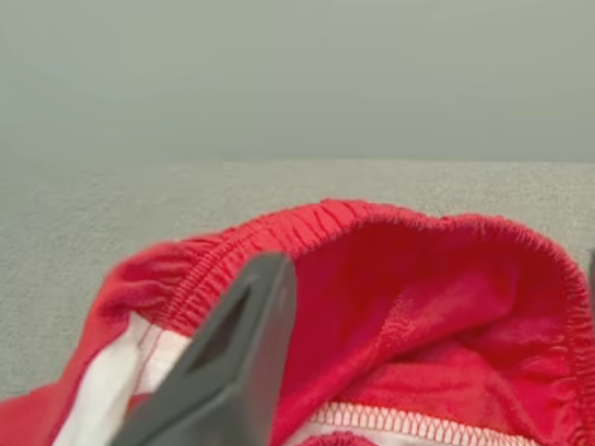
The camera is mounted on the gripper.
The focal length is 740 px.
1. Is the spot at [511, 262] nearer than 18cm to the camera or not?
no
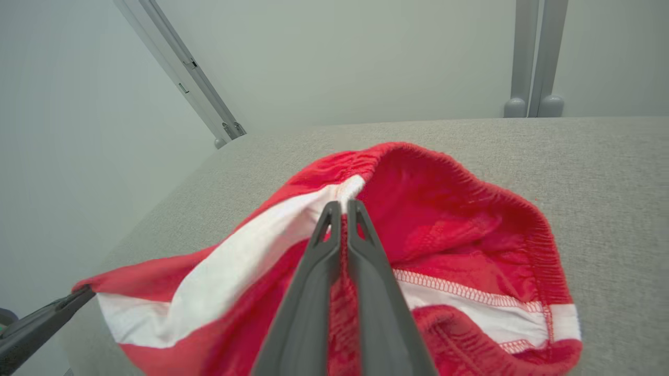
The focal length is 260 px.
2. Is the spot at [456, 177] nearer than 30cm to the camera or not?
yes
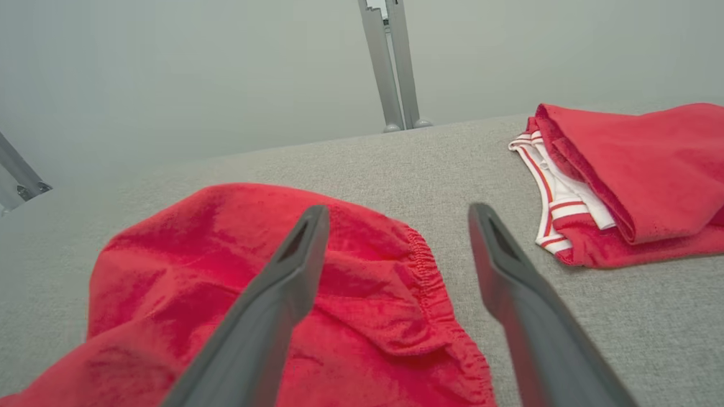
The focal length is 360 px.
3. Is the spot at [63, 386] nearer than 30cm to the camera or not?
yes
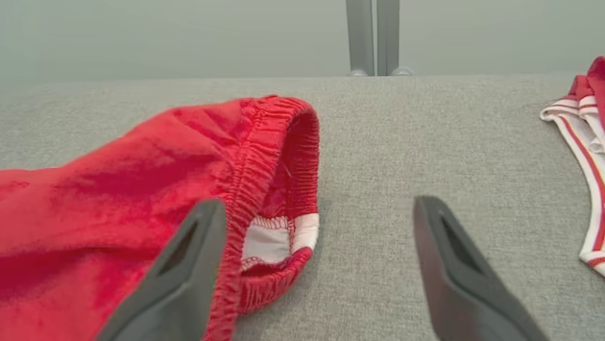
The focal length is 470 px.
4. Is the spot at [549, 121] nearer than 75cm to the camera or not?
yes
